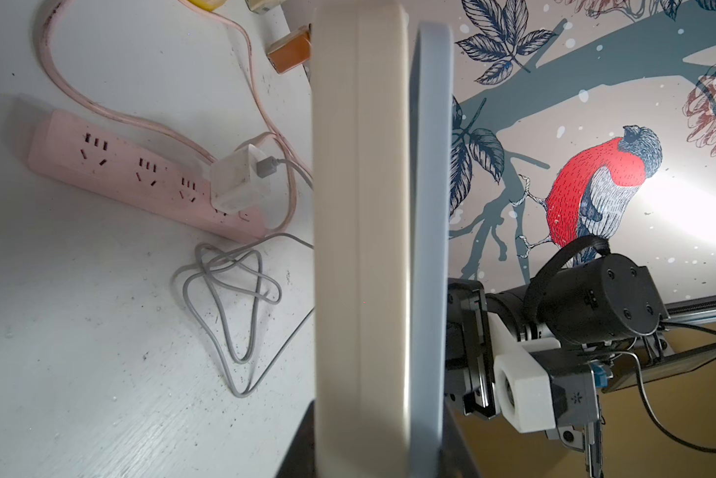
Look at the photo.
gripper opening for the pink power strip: 49 millimetres
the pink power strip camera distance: 283 millimetres
